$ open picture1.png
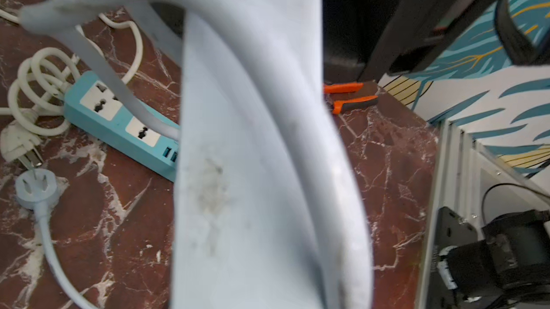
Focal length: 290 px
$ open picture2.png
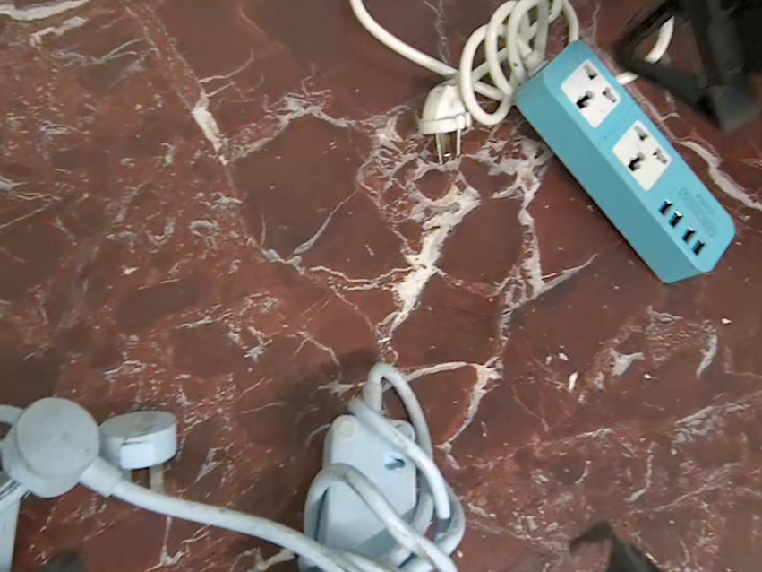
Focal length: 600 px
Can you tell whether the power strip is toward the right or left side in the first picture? left
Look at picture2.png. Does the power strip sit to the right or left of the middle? right
